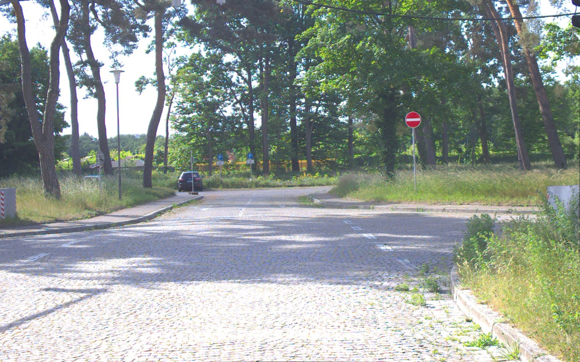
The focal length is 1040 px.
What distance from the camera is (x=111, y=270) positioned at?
51.8 feet

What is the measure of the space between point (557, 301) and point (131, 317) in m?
4.23

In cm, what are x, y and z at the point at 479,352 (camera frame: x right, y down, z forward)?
(161, 147, 872)

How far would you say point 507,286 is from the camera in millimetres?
10097

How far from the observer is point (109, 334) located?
9.54m

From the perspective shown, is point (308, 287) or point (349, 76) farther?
point (349, 76)

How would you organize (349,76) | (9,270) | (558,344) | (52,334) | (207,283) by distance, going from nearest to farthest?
(558,344) → (52,334) → (207,283) → (9,270) → (349,76)

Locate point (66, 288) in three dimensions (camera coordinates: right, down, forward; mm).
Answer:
(-2884, 1447, 13505)

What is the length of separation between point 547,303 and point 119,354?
3.72m

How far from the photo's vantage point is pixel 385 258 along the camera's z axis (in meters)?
16.4

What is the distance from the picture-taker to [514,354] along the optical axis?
8.20 m

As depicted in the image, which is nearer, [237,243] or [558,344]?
[558,344]

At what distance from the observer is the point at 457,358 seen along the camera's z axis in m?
8.35

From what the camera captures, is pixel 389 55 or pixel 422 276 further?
pixel 389 55

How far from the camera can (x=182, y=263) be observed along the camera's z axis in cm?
1635

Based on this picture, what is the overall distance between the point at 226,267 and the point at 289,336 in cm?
633

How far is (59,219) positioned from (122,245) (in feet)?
34.6

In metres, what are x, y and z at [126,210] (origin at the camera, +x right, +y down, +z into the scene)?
(-5.83, 1.19, 37.38)

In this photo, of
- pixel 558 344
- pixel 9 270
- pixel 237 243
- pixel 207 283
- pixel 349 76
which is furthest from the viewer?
pixel 349 76

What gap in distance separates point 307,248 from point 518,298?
9417 mm

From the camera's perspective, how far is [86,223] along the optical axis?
30.0 m

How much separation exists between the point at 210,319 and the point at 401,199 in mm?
29057

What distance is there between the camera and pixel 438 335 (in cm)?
954
